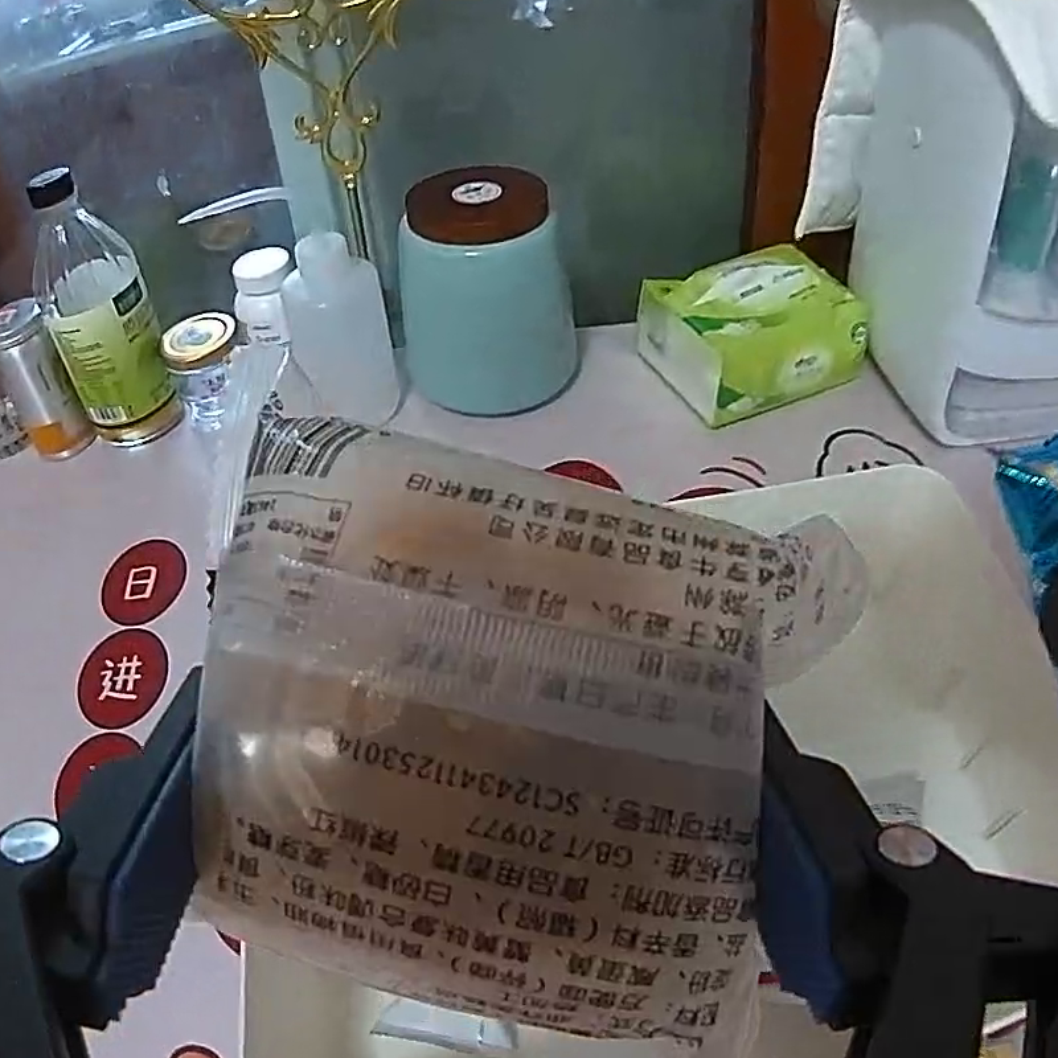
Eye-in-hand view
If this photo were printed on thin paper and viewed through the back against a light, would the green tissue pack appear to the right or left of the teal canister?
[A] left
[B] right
[A] left
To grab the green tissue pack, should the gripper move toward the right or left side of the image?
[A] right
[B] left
[A] right
